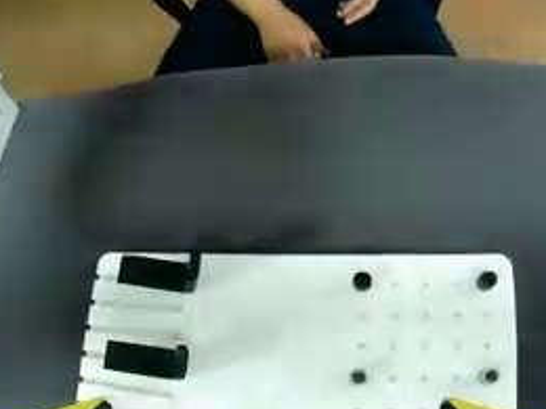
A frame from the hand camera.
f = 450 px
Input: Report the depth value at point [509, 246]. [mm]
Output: 272 mm
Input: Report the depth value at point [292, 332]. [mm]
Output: 273 mm
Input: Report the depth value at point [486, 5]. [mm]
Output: 1374 mm
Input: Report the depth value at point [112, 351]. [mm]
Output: 266 mm
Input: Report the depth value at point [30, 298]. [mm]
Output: 339 mm
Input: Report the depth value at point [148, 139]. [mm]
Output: 383 mm
